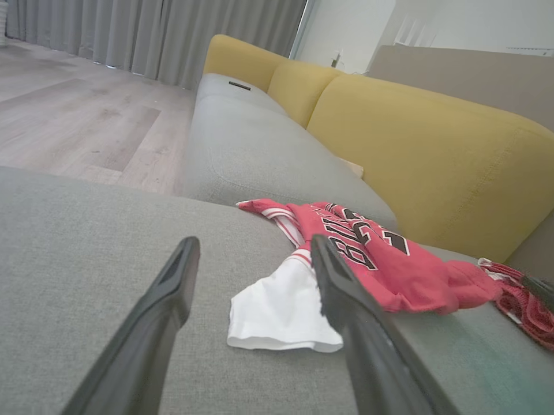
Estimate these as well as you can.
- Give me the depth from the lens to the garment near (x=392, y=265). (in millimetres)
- The garment near (x=392, y=265) sits about 335 millimetres away.
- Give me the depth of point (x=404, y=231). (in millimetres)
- Point (x=404, y=231) sits about 842 millimetres away.
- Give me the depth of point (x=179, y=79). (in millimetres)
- Point (x=179, y=79) sits about 3346 millimetres away.
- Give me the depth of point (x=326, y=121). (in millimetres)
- Point (x=326, y=121) sits about 1484 millimetres away.
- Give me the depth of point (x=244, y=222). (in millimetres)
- Point (x=244, y=222) sits about 395 millimetres away.
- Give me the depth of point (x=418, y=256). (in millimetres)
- Point (x=418, y=256) sits about 348 millimetres away.
